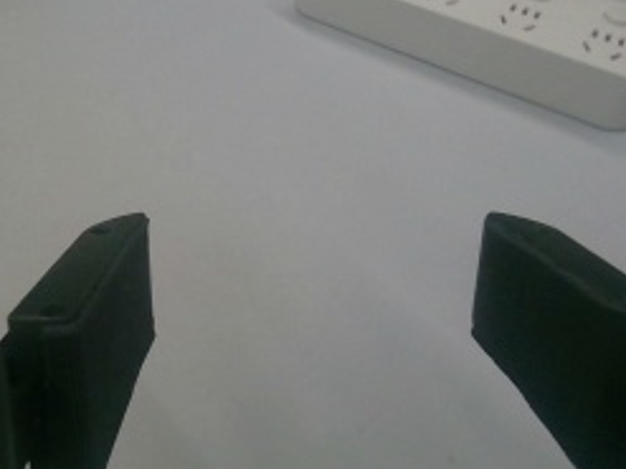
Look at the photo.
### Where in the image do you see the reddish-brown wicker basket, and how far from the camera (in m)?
Not in frame.

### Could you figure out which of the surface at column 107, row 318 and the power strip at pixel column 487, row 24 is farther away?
power strip at pixel column 487, row 24

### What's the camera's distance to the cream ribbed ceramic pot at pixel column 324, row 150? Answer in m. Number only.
Not in frame.

